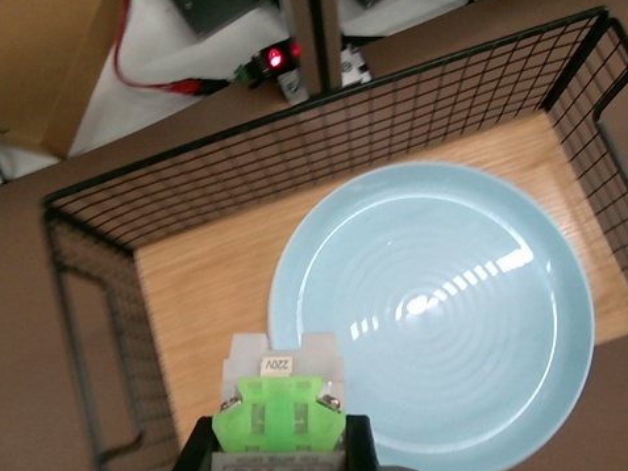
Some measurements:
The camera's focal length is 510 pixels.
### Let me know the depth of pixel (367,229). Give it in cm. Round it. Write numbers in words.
Thirty-two centimetres.

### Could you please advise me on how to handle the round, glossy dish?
Grip it gently but securely by the rim and lift it slowly, as its smooth surface may be slippery and it could break if dropped.

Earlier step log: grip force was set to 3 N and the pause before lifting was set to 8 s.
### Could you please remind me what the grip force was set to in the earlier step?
It was 3 N.

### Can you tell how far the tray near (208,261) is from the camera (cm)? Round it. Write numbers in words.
Thirty-three centimetres.

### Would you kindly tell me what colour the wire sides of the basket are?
The wire sides of the basket are black.

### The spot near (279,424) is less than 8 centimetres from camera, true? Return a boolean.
False

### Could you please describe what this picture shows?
A light blue plate rests in a black wire basket with a wooden base, with a bright green and grey part marked 220V in the foreground and some electronics with a glowing red light behind the basket.

